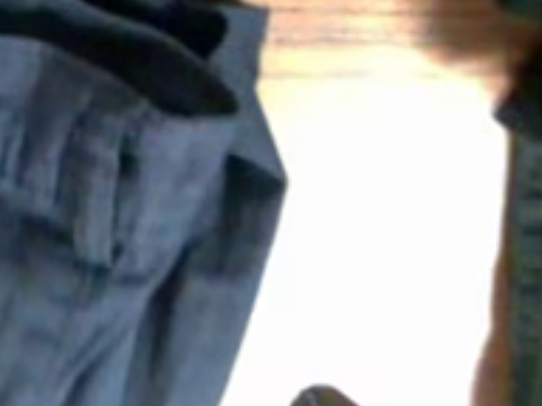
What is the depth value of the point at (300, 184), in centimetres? It's 30.2 centimetres away.
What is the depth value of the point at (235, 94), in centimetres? It's 26.2 centimetres away.
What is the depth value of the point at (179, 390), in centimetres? It's 28.1 centimetres away.
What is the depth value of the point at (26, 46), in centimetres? It's 24.4 centimetres away.
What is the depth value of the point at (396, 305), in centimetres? It's 32.6 centimetres away.
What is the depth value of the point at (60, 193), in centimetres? It's 25.1 centimetres away.
